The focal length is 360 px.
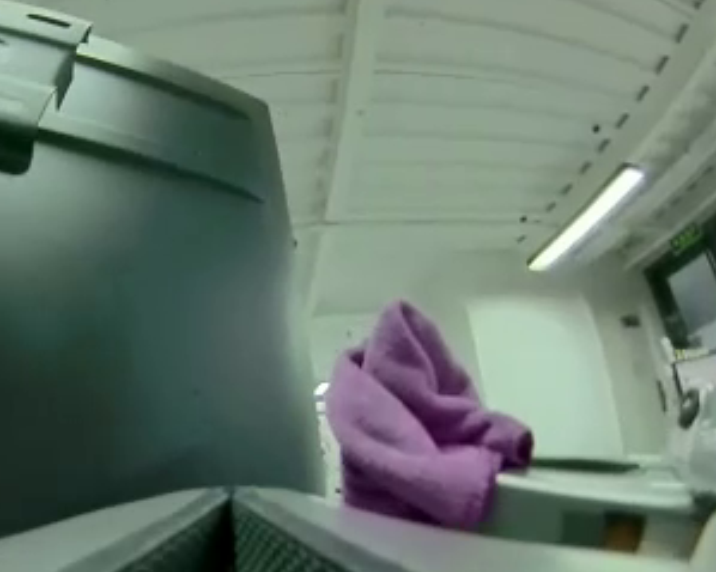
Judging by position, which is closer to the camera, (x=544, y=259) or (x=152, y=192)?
(x=152, y=192)

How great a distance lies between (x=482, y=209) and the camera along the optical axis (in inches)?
122.35

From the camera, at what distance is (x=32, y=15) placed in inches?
5.33

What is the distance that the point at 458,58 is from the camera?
5.967ft

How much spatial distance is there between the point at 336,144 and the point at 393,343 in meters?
1.98

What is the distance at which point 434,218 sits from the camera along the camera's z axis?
3.12 meters

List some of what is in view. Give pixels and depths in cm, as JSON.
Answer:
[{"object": "cloth", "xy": [422, 431], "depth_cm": 15.3}]

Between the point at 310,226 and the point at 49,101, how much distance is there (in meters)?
2.65

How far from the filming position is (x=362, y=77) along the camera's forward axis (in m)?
1.58

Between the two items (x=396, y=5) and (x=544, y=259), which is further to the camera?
(x=544, y=259)

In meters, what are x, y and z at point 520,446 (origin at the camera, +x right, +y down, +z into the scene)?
(0.071, 0.064, 0.150)

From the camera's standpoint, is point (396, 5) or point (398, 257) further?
point (398, 257)

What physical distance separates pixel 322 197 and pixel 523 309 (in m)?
2.18

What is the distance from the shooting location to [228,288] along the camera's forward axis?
26.5 centimetres

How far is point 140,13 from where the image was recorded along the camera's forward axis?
45.28 inches

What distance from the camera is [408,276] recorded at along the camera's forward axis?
3617 mm

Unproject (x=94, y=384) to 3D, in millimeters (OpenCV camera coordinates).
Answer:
(-143, 56, 159)

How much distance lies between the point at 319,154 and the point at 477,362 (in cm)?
221.8
